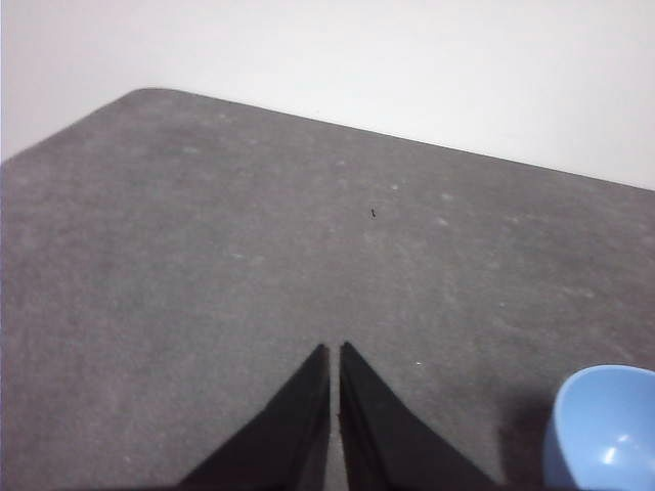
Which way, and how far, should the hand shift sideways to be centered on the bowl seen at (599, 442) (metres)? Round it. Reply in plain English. The lateral offset of the bowl seen at (599, 442) from the gripper fingertips is 0.15 m right.
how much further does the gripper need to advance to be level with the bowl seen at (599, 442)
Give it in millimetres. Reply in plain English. The bowl seen at (599, 442) lies ahead of the gripper tips, along the gripper axis, by 103 mm.
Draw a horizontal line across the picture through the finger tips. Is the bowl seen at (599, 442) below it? Yes.
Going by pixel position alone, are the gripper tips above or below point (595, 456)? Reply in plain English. In the photo, the gripper tips are above point (595, 456).
